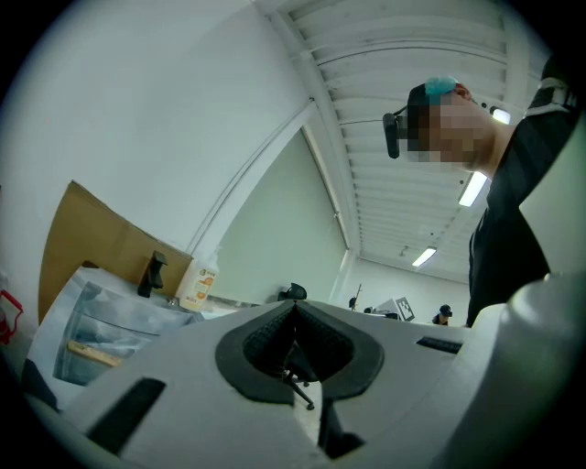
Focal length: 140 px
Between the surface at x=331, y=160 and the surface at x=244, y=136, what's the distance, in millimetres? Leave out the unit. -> 1427
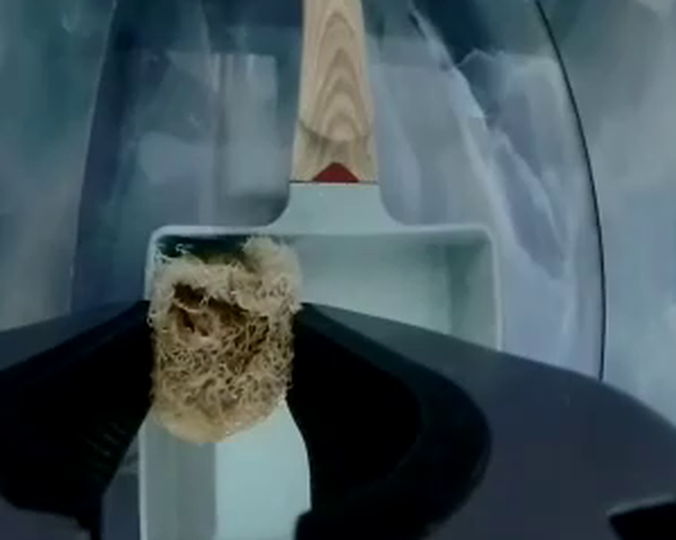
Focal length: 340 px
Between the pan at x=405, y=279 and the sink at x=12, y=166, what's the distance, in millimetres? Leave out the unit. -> 194
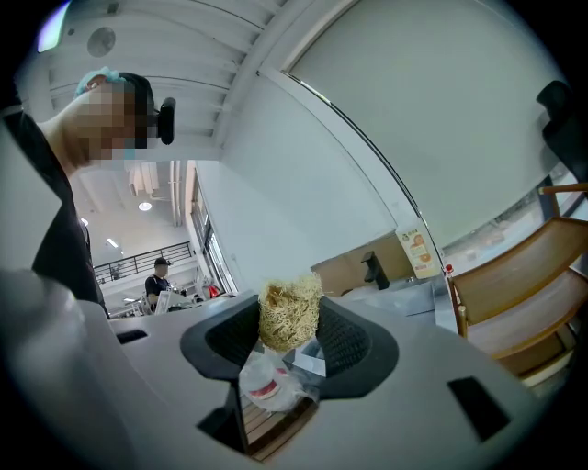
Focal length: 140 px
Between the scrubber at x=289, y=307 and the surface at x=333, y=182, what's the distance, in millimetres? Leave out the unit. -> 742
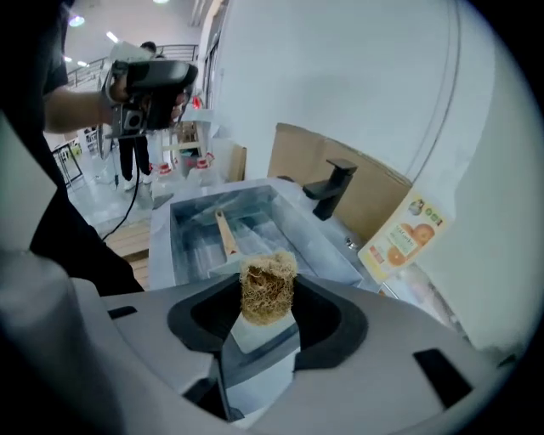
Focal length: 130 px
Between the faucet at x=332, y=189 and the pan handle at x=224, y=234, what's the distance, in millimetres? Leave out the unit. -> 304
